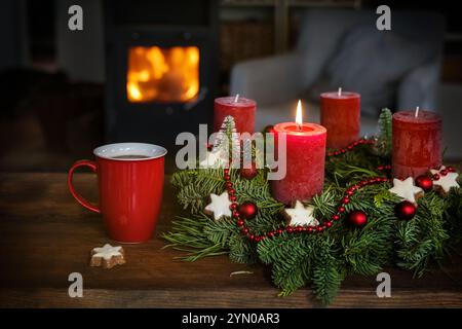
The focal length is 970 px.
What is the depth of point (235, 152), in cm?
126.3
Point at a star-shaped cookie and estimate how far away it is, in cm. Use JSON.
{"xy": [301, 215], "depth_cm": 117.3}
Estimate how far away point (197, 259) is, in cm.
119.1
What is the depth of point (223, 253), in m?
1.202
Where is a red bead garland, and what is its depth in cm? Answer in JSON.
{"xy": [334, 217], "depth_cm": 118.0}
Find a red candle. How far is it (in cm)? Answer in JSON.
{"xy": [301, 160], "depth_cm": 119.1}
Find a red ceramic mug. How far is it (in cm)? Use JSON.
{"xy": [126, 188], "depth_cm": 119.8}
